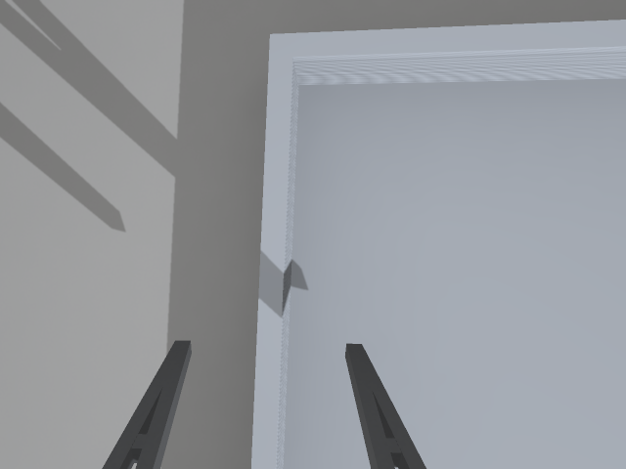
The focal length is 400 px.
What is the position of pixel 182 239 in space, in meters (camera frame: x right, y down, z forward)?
(-0.041, 0.002, 0.121)

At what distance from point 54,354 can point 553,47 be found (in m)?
0.162

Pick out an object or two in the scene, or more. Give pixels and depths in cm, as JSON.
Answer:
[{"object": "tray", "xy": [477, 244], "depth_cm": 11.4}]

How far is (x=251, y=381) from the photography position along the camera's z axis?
119mm

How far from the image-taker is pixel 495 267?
11.3 centimetres

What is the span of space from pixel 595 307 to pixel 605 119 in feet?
0.161

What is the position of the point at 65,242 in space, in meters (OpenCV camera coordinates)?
(-0.081, 0.003, 0.123)

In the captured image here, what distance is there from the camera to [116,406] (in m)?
0.121

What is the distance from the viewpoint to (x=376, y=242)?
0.115m

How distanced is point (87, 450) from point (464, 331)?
0.120 meters

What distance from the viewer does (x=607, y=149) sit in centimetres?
11.3

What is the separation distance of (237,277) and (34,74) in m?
0.097

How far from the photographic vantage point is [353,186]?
0.380ft

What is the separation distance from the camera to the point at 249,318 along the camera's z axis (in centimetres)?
11.9

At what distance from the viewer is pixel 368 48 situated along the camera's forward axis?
9.9 cm
